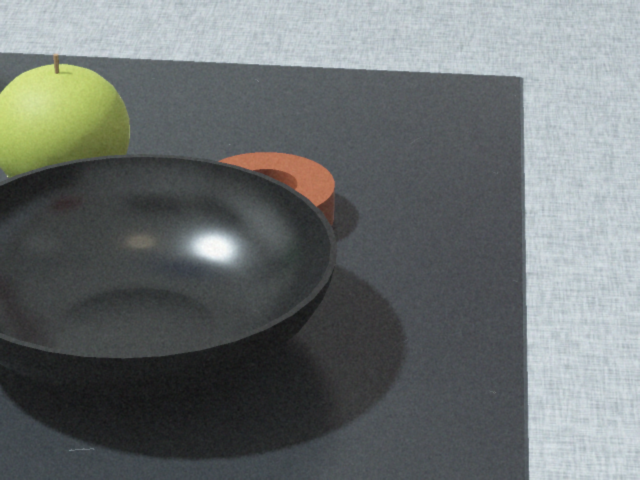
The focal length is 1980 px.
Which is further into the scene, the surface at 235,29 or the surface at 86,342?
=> The surface at 235,29 is further away.
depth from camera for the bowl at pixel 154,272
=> Approximately 0.953 m.
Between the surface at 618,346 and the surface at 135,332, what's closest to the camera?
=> The surface at 135,332 is in front.
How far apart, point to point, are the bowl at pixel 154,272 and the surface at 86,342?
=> It comes to 0.067 m.
